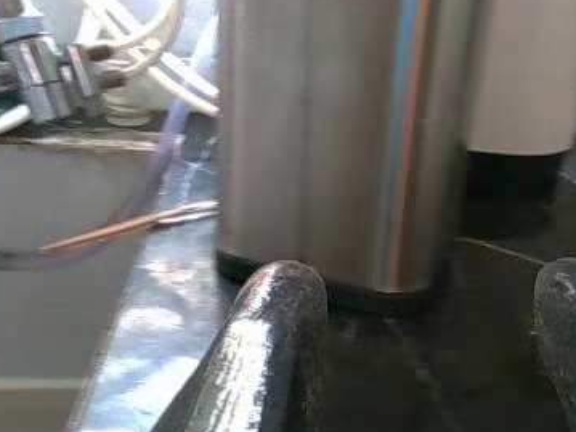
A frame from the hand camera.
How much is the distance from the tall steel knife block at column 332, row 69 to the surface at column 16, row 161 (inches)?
The distance is about 12.9 in.
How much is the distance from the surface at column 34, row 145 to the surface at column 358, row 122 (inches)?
The distance is about 12.4 in.
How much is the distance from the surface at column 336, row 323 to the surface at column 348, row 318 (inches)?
The distance is about 0.3 in.
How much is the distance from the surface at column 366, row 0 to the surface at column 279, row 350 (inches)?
The distance is about 8.0 in.
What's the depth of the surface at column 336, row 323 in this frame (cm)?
About 28.1 cm from the camera.
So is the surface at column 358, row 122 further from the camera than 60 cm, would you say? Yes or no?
No
